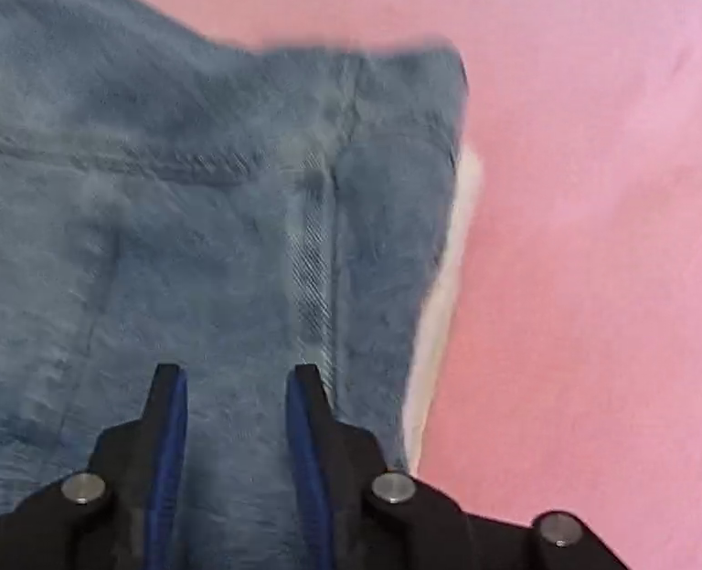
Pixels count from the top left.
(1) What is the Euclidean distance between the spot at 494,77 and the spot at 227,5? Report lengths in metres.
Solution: 0.315 m.
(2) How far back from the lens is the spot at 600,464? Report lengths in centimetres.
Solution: 28.5 cm.
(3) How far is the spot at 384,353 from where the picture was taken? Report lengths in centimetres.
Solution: 16.9 cm.
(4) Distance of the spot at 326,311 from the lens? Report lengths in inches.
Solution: 6.8 in.
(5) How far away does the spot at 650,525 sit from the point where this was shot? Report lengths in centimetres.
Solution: 26.1 cm.
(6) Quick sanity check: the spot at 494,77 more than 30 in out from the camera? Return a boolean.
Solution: False
